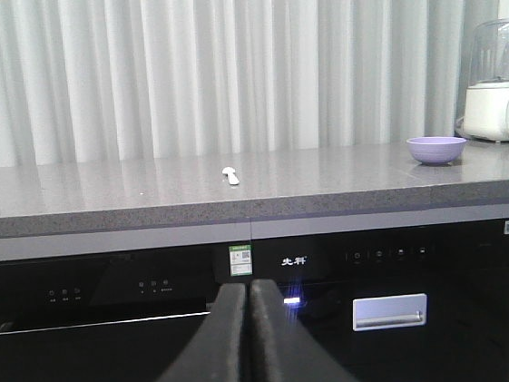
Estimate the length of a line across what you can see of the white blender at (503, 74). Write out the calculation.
Real size ≈ 36.7 cm
Edges: (503, 19), (503, 140)
Size in the image = 140 - 19 = 121 px
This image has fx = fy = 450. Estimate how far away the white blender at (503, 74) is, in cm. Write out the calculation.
Depth = focal length * real size / size in the image = 450 * 36.7 / 121 = 136.5 cm
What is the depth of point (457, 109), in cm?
152.7
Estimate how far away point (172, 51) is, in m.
1.438
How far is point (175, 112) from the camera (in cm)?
149.0
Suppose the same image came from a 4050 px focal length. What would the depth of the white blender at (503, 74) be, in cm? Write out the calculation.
Depth = focal length * real size / size in the image = 4050 * 36.7 / 121 = 1228.4 cm
